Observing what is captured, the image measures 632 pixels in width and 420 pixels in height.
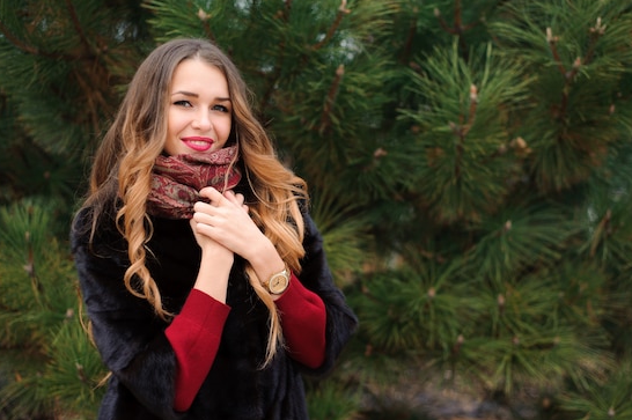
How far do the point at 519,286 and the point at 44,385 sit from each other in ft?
4.78

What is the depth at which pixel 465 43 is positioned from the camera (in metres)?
2.10

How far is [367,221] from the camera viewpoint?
2226mm

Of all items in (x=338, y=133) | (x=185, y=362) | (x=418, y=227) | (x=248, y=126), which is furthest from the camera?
(x=418, y=227)

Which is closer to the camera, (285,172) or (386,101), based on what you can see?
(285,172)

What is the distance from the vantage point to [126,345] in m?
1.14

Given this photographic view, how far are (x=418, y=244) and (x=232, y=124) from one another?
111cm

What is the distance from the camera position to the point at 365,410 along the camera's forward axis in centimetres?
250

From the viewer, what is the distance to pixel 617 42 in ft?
5.76

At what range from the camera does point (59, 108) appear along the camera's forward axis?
2057 mm

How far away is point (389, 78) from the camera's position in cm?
201

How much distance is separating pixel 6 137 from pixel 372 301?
1.35 meters

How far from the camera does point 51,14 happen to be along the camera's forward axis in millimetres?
1850

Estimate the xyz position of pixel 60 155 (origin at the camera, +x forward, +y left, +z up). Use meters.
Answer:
(2.31, 0.91, 0.19)

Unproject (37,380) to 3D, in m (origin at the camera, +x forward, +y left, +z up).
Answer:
(1.84, 0.79, -0.48)

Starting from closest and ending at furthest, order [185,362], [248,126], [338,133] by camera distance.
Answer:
[185,362]
[248,126]
[338,133]

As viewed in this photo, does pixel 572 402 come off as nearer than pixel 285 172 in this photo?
No

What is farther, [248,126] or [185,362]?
[248,126]

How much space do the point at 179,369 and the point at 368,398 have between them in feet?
5.47

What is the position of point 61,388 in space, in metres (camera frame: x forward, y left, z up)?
(1.71, 0.66, -0.47)

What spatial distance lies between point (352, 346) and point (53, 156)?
125cm

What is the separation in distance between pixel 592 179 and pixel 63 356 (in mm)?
1772

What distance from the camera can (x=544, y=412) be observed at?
8.03 ft
